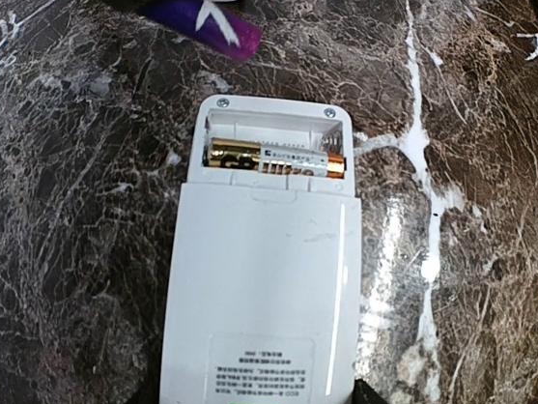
### You're looking through the wrist camera. How would you move to aim straight at the battery?
right 0.2 centimetres, up 6.5 centimetres

### How far ahead of the fingertips is the battery, measured along the gripper's pointing direction?
3.6 centimetres

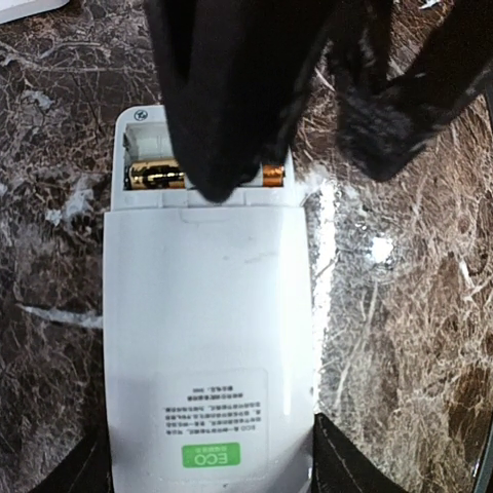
### You're looking through the wrist camera. How would you move to aim straight at the battery at (x=162, y=174)?
left 1.4 centimetres, up 6.7 centimetres

### How far ahead of the fingertips is the battery at (x=162, y=174), measured along the gripper's pointing direction?
3.3 centimetres

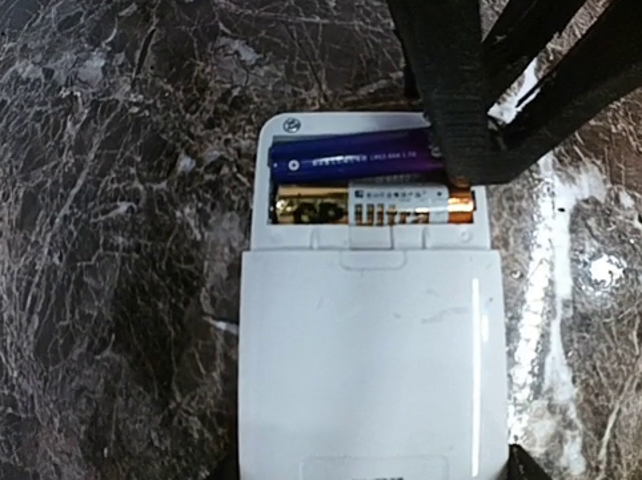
### You're looking through the wrist camera. How would you move to aim straight at the dark blue-purple battery?
left 1.1 centimetres, up 6.1 centimetres

### How far ahead of the fingertips is the dark blue-purple battery, measured along the gripper's pointing direction?
3.4 centimetres

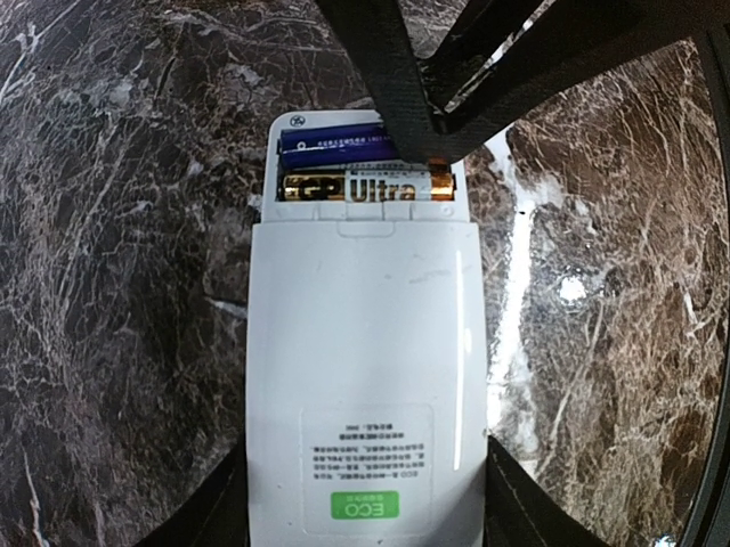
### You're looking through the wrist camera. How would you move to aim straight at the dark blue-purple battery?
left 1.2 centimetres, up 7.7 centimetres

### How far ahead of the fingertips is the dark blue-purple battery, measured along the gripper's pointing direction?
4.0 centimetres

